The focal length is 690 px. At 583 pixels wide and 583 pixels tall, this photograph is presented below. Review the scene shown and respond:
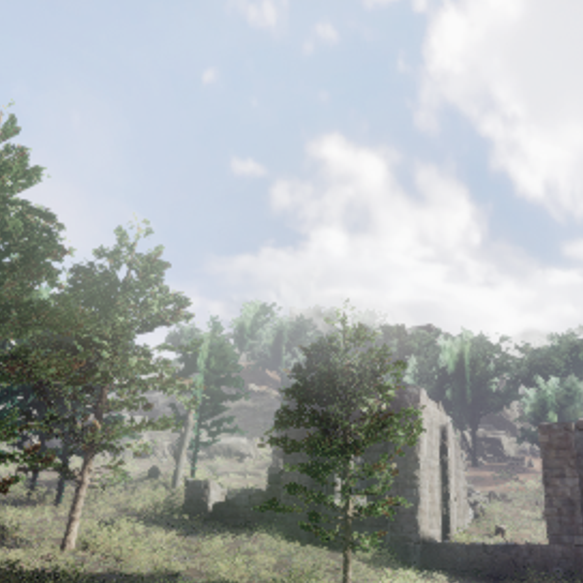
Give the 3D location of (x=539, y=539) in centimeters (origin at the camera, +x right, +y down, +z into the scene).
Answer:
(1203, 1183, 3304)

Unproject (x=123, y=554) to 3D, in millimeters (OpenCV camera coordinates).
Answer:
(-5244, 8354, 23150)

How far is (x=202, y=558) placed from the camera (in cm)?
2300

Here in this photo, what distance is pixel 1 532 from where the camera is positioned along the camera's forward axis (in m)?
25.2

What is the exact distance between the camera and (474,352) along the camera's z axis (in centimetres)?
6774

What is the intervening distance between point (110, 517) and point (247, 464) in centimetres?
3180

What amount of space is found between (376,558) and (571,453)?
27.1ft

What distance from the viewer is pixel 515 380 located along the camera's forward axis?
2673 inches

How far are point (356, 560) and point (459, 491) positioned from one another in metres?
12.1

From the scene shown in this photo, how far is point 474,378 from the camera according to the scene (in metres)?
67.1

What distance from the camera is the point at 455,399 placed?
64437 millimetres

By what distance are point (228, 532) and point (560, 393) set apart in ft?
118

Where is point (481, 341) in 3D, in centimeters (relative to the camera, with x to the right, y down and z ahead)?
(1917, 498, 6755)

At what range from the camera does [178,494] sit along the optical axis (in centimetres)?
3764

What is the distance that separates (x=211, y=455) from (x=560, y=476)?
1707 inches

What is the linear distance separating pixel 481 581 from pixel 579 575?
338 centimetres

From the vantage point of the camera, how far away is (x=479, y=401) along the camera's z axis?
66.2 m

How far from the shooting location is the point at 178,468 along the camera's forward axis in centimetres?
3887
